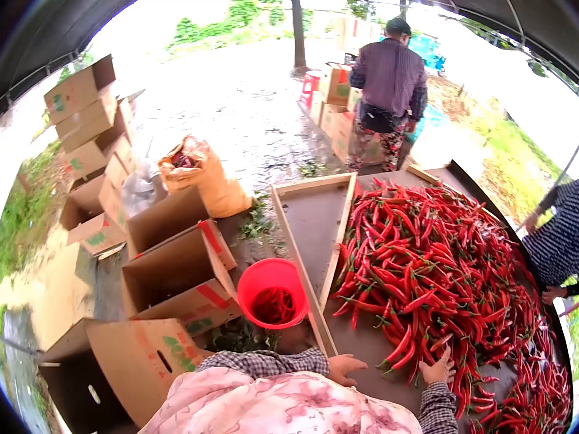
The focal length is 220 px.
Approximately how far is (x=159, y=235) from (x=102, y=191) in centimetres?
66.3

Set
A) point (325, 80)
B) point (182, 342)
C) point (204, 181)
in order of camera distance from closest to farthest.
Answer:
point (182, 342), point (204, 181), point (325, 80)

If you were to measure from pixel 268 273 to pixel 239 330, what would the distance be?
37.8 cm

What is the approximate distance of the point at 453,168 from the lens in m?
1.082

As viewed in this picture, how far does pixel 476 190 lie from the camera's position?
97.9 cm

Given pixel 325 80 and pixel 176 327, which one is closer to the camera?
pixel 176 327

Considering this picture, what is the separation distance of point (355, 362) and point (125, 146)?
228.0 cm

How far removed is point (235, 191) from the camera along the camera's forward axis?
1442 millimetres

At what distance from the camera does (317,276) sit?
26.36 inches

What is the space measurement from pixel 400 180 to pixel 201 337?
1406 millimetres

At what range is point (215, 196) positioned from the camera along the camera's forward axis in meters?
1.306

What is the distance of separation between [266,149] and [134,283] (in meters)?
1.691

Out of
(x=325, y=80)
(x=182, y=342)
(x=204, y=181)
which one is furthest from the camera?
(x=325, y=80)

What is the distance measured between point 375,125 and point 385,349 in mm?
1192

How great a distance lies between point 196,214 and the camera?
1.041 metres

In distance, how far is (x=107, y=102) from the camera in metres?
1.053

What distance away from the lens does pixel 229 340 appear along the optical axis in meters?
1.082

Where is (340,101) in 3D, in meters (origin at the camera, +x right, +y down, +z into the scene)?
(0.464, -1.081, 1.835)

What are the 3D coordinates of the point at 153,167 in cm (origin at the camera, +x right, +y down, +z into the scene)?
(-86.5, -32.1, 119.5)

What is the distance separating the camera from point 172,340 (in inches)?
23.07

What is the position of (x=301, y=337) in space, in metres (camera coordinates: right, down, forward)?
(0.063, 0.706, 1.167)
